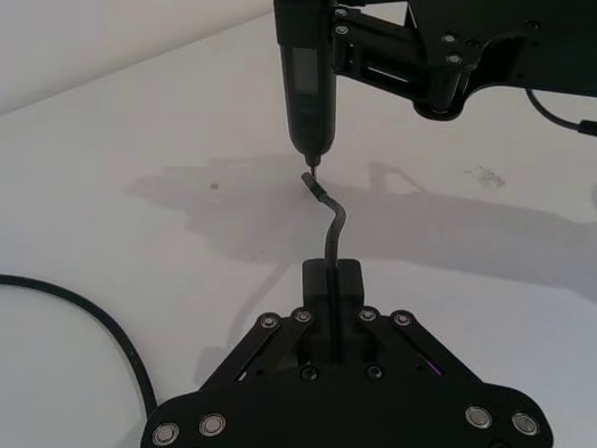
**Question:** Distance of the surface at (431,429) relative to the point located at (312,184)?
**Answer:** 228 mm

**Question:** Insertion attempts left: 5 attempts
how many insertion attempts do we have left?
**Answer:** 5 attempts left

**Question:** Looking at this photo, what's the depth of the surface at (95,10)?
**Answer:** 360 mm

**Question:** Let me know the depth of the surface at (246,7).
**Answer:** 482 mm

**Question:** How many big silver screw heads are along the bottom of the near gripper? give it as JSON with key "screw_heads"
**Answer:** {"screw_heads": 4}

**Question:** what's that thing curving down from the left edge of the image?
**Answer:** It's a black cable.

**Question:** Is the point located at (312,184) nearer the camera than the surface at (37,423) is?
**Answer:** no

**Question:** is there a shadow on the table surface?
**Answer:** Yes, there is.

